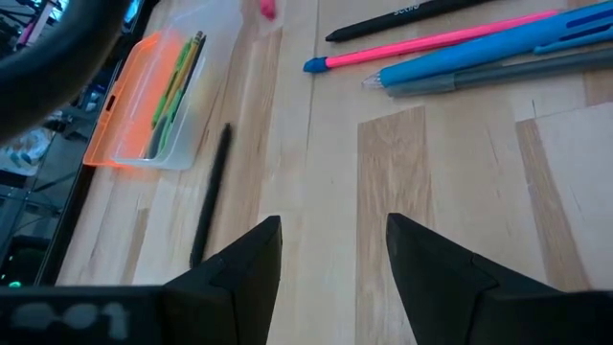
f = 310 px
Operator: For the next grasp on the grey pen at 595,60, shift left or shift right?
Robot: Right
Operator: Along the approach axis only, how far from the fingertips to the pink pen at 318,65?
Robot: 6.8 inches
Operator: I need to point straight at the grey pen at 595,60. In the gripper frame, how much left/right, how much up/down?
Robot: Right by 4.8 inches / up by 2.2 inches
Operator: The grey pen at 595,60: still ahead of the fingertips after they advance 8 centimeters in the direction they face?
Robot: No
